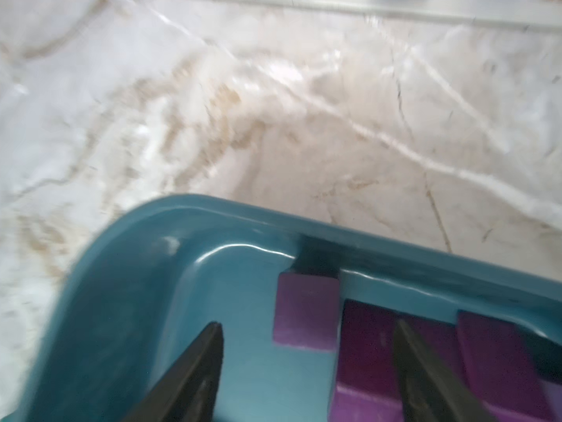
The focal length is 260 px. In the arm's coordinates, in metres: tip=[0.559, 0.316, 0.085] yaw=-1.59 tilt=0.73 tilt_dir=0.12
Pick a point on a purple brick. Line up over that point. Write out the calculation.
Purple brick: at (307, 302)
Going straight down, the gripper lands at: (317, 320)
Offset right in the image ≈ -0.005 m
Offset up in the image ≈ 0.007 m
Image right, in the arm's axes = (cos(yaw), sin(yaw)) = (cos(-1.59), sin(-1.59)) = (-0.019, -1.000)
Image up, in the arm's axes = (-sin(yaw), cos(yaw)) = (1.000, -0.019)
Move = offset right * image right + offset up * image up = -0.005 * (-0.019, -1.000) + 0.007 * (1.000, -0.019) = (0.007, 0.005) m
Goal = tip + move = (0.559, 0.316) + (0.007, 0.005) = (0.566, 0.321) m
Length of the move = sqrt(0.007^2 + 0.005^2) = 0.009 m
Lined up before moving (within 0.02 m)? 0.009 < 0.02, so yes
